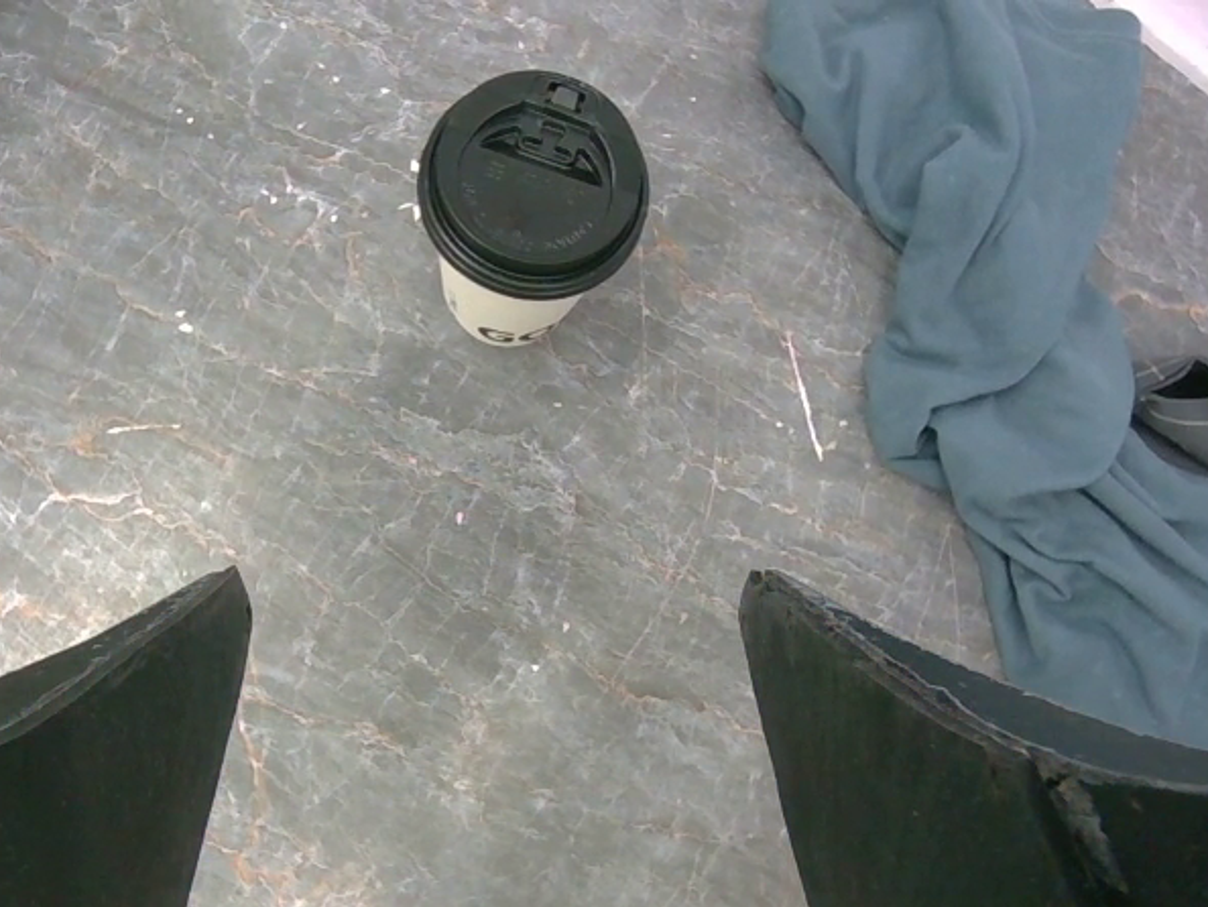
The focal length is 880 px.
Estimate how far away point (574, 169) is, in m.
0.336
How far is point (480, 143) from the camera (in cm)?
33.1
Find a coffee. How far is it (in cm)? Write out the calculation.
Position in the image: (533, 194)
Edge pixels: (429, 237), (645, 165)
Size in the image = √((645 − 429)² + (237 − 165)²) = 228 px
Actual size ≈ 8.7 cm
Depth = focal length × actual size / size in the image = 880 × 8.7 / 228 = 33.6 cm
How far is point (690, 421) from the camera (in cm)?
44.4
